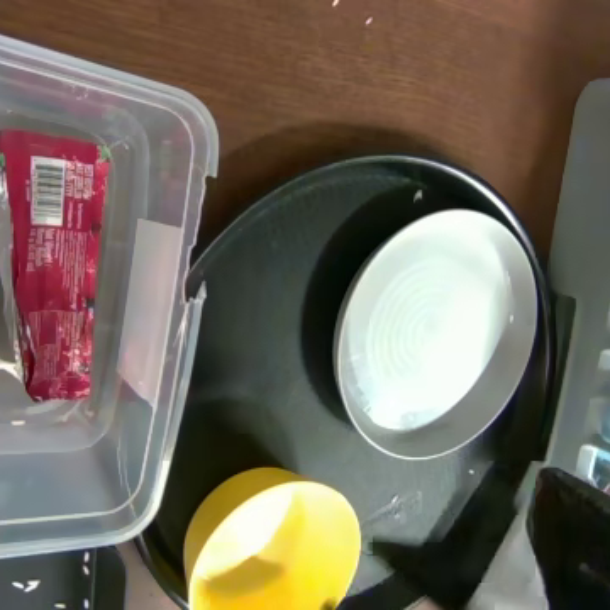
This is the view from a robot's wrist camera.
which direction should the robot hand go, and how much, to face the yellow bowl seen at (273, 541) straight on
Right: 0.2 inches, down: 9.9 inches.
What is the forward (approach-axis) distance from the jaw tips to the yellow bowl?
~8.1 inches.
Distance between end-effector fingertips and the round tray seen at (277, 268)?
~10.4 inches.
